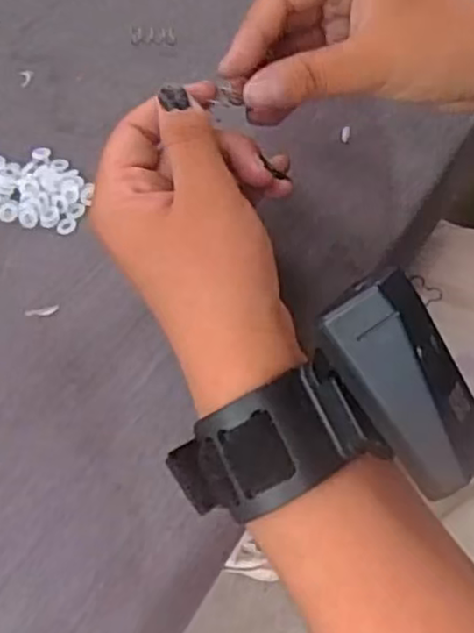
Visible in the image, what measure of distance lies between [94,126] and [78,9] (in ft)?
0.332

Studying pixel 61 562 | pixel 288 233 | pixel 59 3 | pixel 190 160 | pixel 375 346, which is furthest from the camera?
pixel 59 3

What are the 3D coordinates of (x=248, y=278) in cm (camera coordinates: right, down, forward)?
(0.5, -1.4, 24.2)

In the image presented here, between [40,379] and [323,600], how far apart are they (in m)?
0.140

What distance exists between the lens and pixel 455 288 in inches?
15.62

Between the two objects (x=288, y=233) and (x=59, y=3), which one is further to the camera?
(x=59, y=3)

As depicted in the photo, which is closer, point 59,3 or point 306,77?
point 306,77

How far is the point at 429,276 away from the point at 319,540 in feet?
0.698

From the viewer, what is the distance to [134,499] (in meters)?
0.278

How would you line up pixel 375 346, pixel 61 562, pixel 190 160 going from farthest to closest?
1. pixel 61 562
2. pixel 190 160
3. pixel 375 346

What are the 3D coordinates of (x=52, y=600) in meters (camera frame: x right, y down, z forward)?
(-0.061, 0.094, 0.266)

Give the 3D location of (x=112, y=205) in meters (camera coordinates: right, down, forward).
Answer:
(-0.045, -0.042, 0.256)

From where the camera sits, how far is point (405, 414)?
0.225 metres

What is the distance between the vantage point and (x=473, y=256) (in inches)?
16.08

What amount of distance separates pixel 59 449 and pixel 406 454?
0.444 feet

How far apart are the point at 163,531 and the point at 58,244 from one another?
13.7cm

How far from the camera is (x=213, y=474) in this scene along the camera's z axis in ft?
0.791

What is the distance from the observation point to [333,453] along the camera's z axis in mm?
236

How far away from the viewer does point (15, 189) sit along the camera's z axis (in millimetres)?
341

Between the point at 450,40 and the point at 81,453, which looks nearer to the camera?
the point at 450,40

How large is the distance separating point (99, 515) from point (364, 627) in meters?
0.104

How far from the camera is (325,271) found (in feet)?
1.011

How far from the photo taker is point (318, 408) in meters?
0.238
